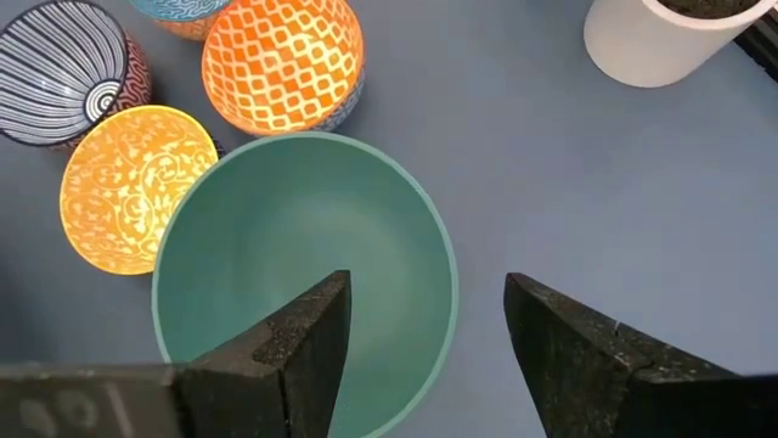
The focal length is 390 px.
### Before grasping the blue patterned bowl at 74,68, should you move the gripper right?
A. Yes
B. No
B

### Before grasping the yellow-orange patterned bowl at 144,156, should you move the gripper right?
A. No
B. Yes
A

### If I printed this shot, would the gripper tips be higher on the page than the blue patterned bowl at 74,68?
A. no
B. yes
A

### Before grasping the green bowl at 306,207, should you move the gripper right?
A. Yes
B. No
B

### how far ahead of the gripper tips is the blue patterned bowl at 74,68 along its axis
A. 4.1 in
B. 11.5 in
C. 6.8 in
B

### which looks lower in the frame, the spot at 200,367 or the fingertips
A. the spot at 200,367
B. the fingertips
A

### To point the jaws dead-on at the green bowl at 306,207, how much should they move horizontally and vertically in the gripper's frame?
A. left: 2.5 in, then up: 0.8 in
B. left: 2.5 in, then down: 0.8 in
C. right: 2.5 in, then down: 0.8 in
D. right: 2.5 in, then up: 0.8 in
B

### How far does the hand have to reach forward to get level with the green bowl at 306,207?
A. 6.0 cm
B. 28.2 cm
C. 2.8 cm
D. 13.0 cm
D

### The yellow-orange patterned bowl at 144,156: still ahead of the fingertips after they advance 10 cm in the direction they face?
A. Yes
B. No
A

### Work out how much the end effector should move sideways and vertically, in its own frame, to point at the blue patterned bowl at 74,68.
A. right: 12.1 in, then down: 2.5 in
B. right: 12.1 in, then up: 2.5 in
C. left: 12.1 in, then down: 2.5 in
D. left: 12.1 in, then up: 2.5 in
D

